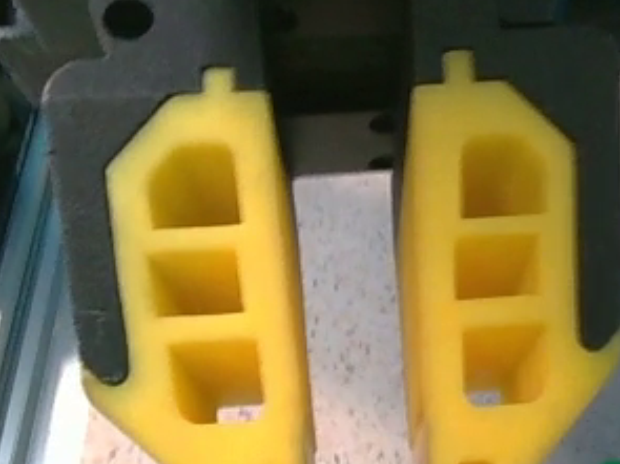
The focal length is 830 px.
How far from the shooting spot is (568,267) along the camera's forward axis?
10.0 cm

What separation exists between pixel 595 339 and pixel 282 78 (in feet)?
0.21

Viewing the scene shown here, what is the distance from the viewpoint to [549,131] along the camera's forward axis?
4.00 inches

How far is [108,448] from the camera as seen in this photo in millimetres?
359

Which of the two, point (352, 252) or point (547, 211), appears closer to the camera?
point (547, 211)

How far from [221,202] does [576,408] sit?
0.174ft

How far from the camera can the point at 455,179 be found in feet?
0.33

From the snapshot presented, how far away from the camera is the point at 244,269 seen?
10.2cm

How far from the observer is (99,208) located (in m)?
0.10

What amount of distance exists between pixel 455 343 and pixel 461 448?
1.3cm

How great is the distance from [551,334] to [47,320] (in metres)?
0.35

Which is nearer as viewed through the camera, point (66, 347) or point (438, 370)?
point (438, 370)

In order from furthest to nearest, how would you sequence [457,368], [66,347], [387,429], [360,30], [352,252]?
[352,252] > [66,347] > [387,429] > [360,30] > [457,368]

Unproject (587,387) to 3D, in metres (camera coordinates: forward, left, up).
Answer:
(0.099, -0.035, -0.020)

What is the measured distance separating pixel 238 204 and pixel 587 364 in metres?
0.05

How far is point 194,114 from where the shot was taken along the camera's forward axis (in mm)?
104

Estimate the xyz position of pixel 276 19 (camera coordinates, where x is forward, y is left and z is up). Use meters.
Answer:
(0.121, 0.004, 0.030)

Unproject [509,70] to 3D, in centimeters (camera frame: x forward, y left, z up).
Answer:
(10.2, -2.5, 2.0)

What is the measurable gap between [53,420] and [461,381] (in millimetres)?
309

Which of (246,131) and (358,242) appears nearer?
(246,131)

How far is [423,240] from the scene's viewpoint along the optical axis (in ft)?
0.33

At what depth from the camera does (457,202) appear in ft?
0.33

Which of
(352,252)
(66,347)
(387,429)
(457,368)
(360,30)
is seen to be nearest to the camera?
(457,368)
